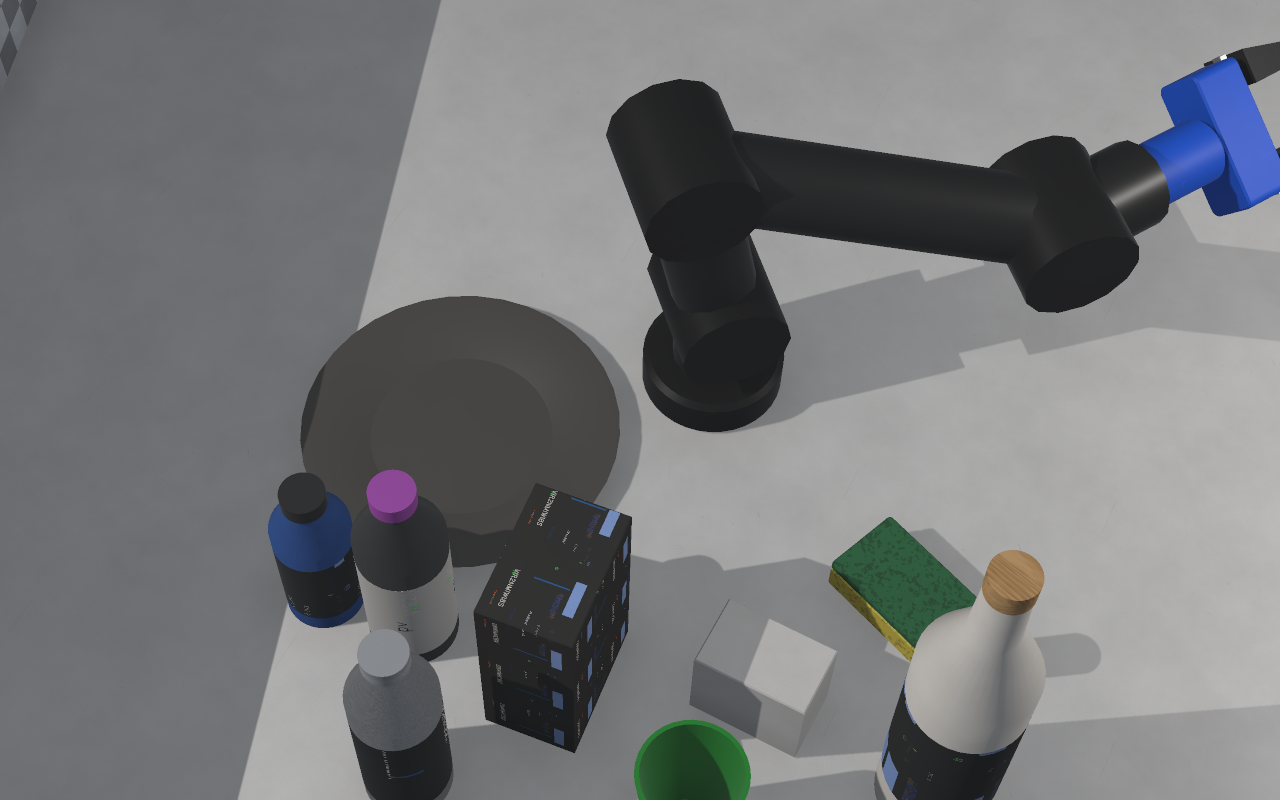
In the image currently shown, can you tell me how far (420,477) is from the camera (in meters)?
1.40

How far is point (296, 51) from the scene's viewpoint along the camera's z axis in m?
1.62

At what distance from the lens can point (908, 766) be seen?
1.20 metres

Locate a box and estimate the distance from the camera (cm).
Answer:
(554, 616), 117.2 cm

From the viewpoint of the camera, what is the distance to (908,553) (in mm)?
1350

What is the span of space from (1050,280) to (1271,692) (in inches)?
12.94

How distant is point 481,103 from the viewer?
62.77 inches

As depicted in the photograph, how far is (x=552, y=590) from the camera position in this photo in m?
1.18

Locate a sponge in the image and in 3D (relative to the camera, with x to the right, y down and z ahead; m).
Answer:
(897, 584), at (0.174, 0.125, 1.337)

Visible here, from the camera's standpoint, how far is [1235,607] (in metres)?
1.36

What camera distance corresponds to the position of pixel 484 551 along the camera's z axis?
1.36 meters

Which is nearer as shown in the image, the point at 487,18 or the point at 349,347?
the point at 349,347

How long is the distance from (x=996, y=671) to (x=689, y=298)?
0.36 m

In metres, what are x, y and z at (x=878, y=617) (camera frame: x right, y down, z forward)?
(0.161, 0.147, 1.335)

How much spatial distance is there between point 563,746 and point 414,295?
383 millimetres

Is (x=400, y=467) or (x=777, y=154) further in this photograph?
(x=400, y=467)

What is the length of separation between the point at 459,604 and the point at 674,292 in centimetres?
25.9

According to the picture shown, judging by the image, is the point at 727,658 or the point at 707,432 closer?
the point at 727,658

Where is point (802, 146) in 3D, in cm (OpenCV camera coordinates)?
(10.2, -15.9, 123.6)
